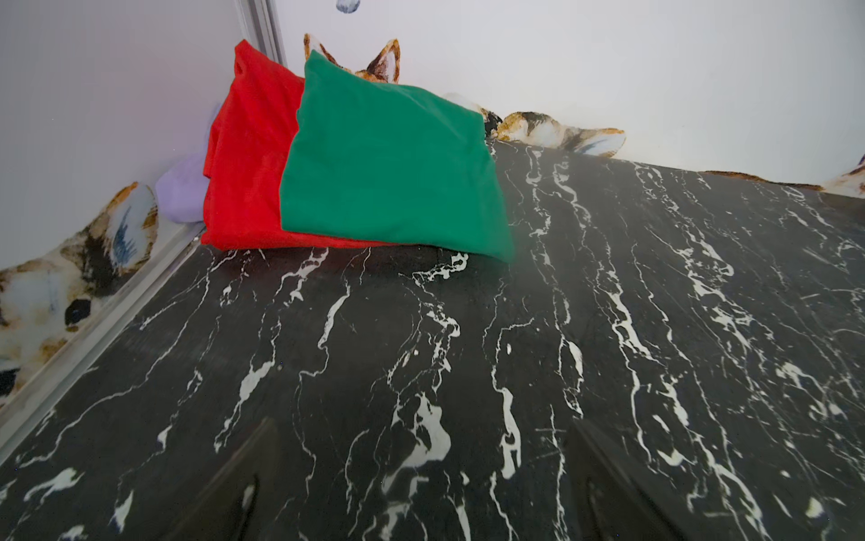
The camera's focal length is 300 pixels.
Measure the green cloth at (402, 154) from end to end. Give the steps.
Actual span ~ 20.8 cm
Opposite edges: (294, 140), (494, 167)
Apparent span = sqrt((494 - 294)**2 + (167 - 140)**2) = 202 px
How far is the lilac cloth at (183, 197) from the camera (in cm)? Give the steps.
Actual span ~ 6.0 cm
Opposite edges: (179, 161), (186, 221)
Apparent span = sqrt((186 - 179)**2 + (221 - 161)**2) = 60 px
Depth = focal length * actual span / apparent span = 300 * 6.0 / 60 = 30.0 cm
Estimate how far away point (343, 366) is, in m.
0.215
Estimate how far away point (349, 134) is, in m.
0.291
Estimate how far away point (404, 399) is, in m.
0.204
